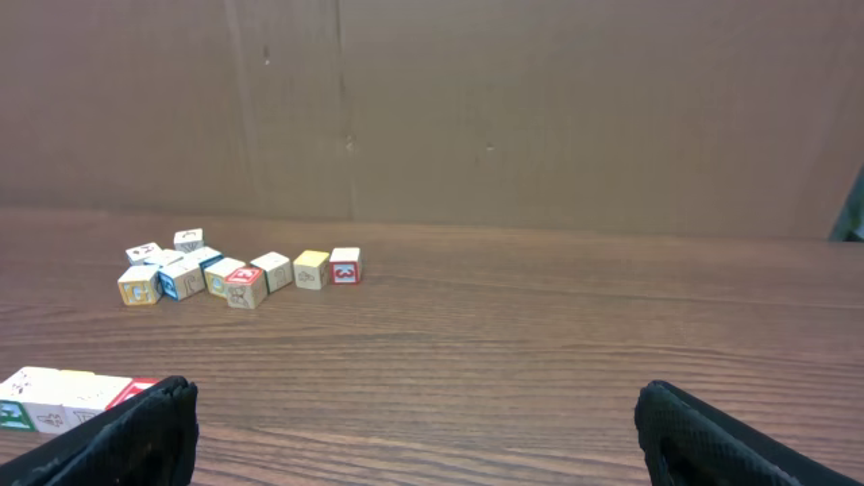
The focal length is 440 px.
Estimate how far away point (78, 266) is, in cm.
52.1
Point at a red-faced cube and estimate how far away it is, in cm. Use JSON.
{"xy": [245, 282], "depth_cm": 43.0}
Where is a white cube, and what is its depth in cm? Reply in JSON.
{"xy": [274, 263], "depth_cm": 46.6}
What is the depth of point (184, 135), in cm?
62.6
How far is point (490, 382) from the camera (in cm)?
34.9
